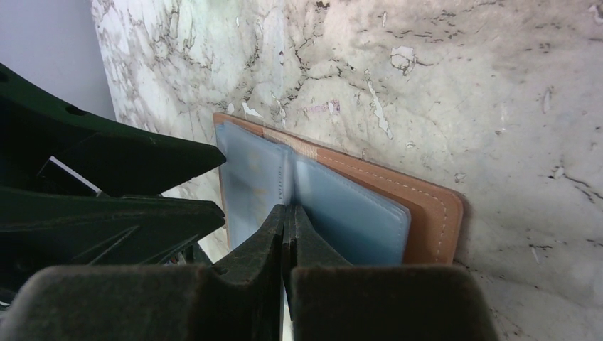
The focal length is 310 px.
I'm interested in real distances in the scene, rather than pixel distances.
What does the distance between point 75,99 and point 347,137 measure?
24.14 inches

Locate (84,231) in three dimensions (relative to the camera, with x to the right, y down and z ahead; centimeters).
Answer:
(-9.2, 2.5, 12.8)

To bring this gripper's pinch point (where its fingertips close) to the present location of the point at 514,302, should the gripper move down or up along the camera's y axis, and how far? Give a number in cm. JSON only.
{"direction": "down", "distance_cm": 1.7}

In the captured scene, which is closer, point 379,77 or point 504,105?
point 504,105

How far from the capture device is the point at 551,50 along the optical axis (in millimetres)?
63

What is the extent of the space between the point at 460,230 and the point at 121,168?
170 mm

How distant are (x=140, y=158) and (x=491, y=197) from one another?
16.7 centimetres

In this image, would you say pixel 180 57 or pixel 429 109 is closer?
pixel 429 109

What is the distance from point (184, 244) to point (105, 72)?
0.51 metres

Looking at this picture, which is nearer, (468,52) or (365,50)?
(468,52)

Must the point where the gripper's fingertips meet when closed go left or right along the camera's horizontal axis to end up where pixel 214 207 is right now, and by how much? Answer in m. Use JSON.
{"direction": "left", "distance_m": 0.035}

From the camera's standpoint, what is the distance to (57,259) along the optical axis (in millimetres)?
135

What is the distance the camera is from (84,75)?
538 mm

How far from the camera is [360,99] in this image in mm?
106

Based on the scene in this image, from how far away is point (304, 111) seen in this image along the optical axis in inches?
5.17

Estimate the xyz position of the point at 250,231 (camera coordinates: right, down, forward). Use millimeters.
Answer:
(-33, 36, 190)

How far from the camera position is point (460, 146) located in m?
0.08

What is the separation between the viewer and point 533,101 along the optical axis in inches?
2.67

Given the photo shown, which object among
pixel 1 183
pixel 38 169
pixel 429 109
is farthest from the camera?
pixel 38 169

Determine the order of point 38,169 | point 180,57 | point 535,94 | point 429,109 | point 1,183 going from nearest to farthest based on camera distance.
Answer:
point 535,94 → point 429,109 → point 1,183 → point 38,169 → point 180,57

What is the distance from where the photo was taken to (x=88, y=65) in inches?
21.09

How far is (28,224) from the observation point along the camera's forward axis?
0.382 ft

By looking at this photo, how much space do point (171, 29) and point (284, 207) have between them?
178 millimetres

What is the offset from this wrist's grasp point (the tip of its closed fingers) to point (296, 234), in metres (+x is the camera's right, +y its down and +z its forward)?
(0.004, 0.002, -0.048)

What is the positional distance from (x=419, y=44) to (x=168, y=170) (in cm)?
14.9

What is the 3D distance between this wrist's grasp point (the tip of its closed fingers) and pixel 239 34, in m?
0.09

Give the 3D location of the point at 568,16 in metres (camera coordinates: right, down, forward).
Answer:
(0.052, -0.031, 0.060)
